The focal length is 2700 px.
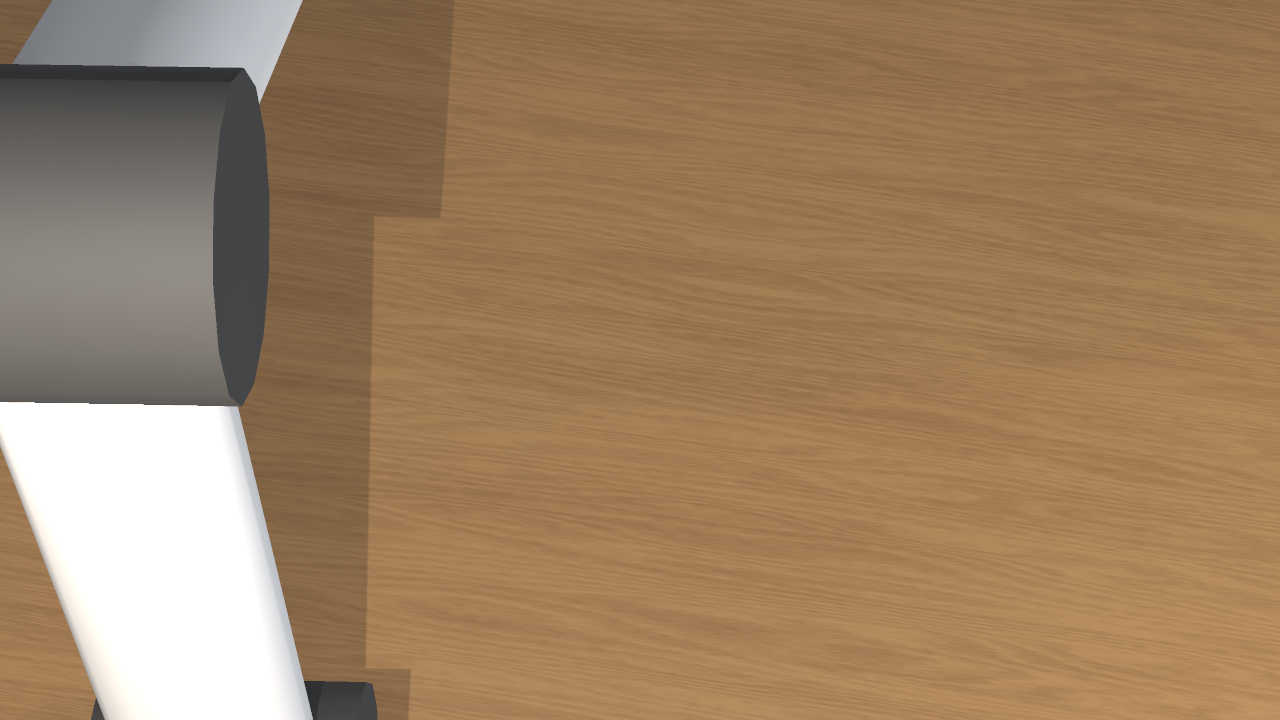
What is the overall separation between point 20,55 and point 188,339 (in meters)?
0.141

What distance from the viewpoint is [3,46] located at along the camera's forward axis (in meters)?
1.392

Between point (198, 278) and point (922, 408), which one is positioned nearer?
point (198, 278)

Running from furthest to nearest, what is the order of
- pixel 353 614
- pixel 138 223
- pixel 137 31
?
pixel 353 614
pixel 137 31
pixel 138 223

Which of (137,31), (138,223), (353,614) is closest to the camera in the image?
(138,223)

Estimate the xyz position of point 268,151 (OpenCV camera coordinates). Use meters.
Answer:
(-0.188, -0.106, 1.367)

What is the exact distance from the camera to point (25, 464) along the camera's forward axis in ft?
2.721

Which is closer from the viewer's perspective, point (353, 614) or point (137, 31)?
point (137, 31)

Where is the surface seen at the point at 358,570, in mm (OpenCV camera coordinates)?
(-134, 100, 1283)

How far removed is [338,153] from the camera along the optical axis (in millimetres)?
1366

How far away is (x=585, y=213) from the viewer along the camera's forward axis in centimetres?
135.2

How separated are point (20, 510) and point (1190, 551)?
1.835 feet

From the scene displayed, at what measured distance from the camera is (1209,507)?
1.289 m

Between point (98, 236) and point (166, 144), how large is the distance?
31 millimetres

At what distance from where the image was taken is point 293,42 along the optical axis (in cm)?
139.0

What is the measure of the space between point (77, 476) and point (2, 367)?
7.7 centimetres

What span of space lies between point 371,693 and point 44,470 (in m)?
0.315

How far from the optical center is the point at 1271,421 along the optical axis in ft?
4.281

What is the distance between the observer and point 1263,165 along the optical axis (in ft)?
4.451

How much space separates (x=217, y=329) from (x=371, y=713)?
1.323 feet

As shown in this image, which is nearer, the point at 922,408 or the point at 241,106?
the point at 241,106

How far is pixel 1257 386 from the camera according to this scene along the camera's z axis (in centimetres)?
131.2

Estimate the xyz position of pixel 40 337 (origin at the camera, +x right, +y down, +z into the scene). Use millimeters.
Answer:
(-165, -6, 743)
